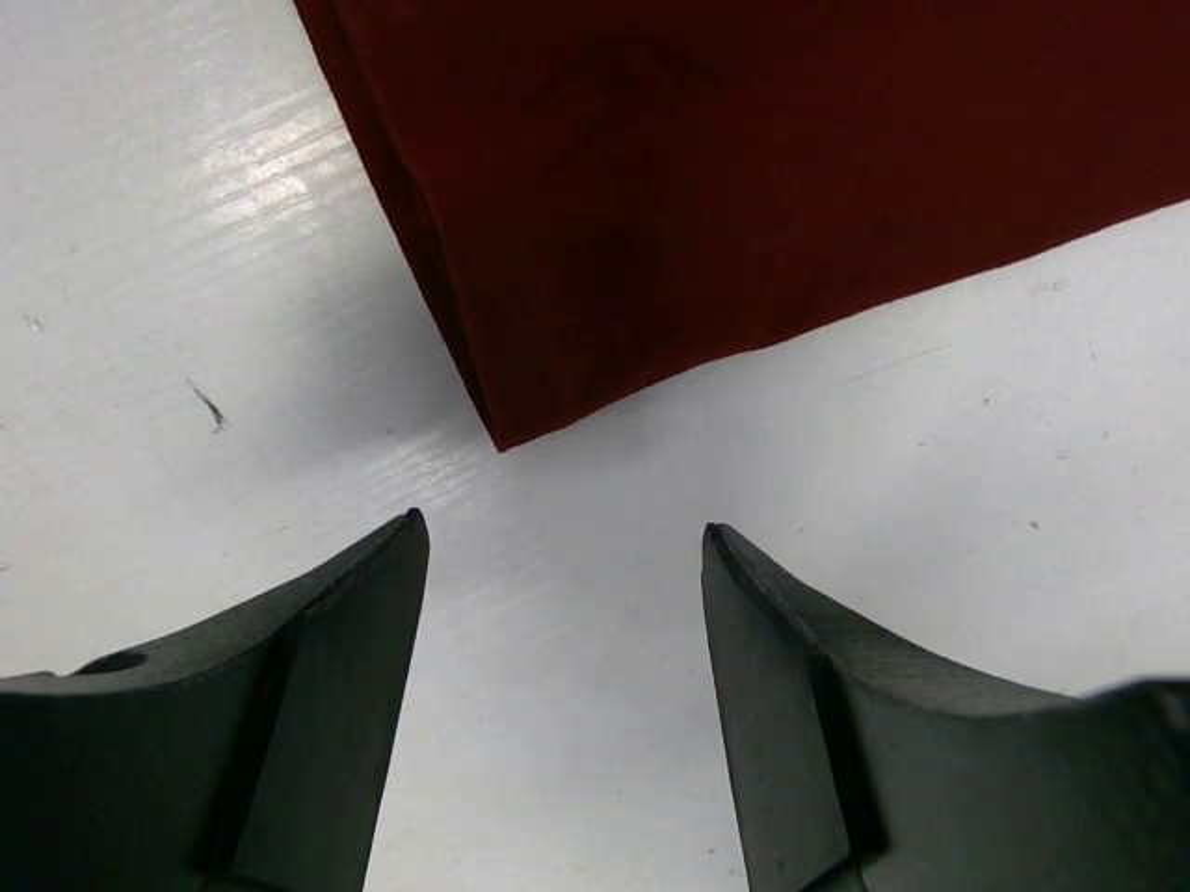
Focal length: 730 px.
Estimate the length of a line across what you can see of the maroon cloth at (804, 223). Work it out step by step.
True size ≈ 18.4 cm
Edges: (393, 223), (1109, 223)
Size in pixels = 1109 - 393 = 716 px
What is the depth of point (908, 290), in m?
0.187
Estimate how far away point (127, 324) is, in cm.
16.5
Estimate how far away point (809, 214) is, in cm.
17.6
